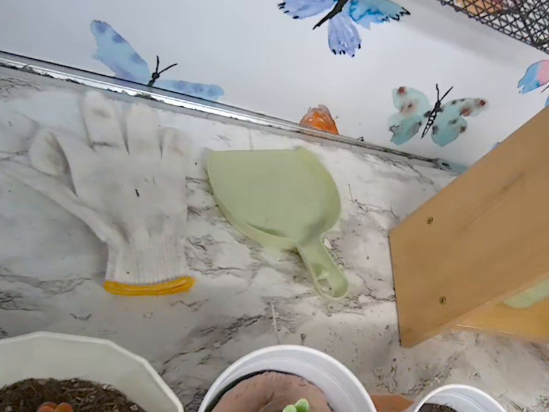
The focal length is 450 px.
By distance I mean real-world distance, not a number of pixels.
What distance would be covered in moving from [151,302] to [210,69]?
27.5cm

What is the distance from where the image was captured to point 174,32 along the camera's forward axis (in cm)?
54.8

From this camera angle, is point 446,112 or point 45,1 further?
point 446,112

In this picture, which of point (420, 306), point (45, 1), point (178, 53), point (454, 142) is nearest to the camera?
point (420, 306)

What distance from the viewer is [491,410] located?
344 millimetres

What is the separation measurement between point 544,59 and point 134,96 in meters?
0.522

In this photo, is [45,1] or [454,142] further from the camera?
[454,142]

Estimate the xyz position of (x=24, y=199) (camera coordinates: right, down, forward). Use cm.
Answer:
(-20.5, 0.0, 45.4)

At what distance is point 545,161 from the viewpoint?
38.7 cm

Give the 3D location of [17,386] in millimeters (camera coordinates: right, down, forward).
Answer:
(-148, 103, 300)

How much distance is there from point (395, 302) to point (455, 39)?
31.5cm

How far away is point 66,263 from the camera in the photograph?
431 millimetres

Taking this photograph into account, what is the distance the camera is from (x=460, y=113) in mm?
661

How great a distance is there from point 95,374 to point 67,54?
0.361m

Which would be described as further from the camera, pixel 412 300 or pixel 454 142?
pixel 454 142

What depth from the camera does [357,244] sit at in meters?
0.549

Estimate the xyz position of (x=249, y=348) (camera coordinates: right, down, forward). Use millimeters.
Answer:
(-22, 127, 435)

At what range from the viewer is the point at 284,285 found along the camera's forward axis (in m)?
0.484

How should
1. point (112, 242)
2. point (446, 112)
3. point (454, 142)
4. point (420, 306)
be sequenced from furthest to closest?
point (454, 142), point (446, 112), point (420, 306), point (112, 242)

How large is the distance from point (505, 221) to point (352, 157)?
0.262 metres

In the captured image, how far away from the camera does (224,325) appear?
44.0 cm

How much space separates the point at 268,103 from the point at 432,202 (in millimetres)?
246

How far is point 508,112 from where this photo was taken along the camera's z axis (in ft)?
2.191
